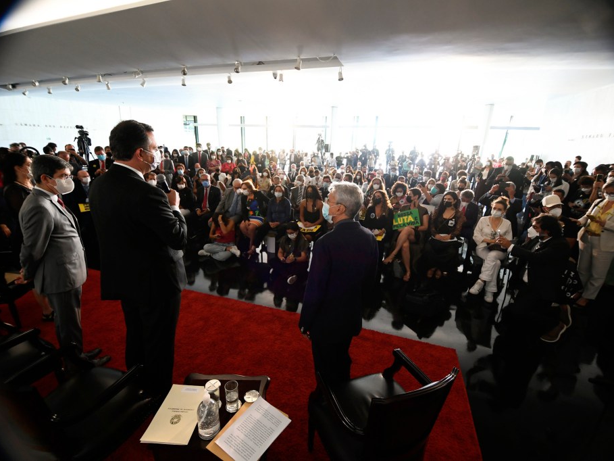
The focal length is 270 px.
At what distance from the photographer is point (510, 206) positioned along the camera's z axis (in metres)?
4.42

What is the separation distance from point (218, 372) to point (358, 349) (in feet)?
4.34

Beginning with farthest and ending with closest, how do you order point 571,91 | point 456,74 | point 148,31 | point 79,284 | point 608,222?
point 571,91
point 456,74
point 148,31
point 608,222
point 79,284

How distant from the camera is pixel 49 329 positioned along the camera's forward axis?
113 inches

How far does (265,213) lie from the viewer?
5.23 meters

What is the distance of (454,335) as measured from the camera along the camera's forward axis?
2945 millimetres

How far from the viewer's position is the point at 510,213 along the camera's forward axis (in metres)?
4.39

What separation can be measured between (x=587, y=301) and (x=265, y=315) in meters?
4.40

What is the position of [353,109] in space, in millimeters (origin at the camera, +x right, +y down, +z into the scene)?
(2481, -6430, 14089)

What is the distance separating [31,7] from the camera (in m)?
3.39

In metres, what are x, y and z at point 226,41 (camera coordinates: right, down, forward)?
(-1.33, -3.12, 4.43)

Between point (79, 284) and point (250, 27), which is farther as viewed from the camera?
point (250, 27)

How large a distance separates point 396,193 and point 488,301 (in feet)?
6.91

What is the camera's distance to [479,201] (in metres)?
5.56

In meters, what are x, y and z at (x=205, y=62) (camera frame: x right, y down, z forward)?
(-2.19, -3.62, 5.78)

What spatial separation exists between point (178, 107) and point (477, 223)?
16.3 m

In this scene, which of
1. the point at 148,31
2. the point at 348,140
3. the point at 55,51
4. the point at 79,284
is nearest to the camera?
the point at 79,284

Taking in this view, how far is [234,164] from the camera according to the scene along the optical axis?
1136 centimetres

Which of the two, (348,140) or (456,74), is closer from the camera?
(456,74)

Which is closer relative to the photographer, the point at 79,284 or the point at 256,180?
the point at 79,284

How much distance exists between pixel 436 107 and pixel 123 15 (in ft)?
42.2

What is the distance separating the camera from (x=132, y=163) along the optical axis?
5.11 feet

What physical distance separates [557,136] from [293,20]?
10373 millimetres
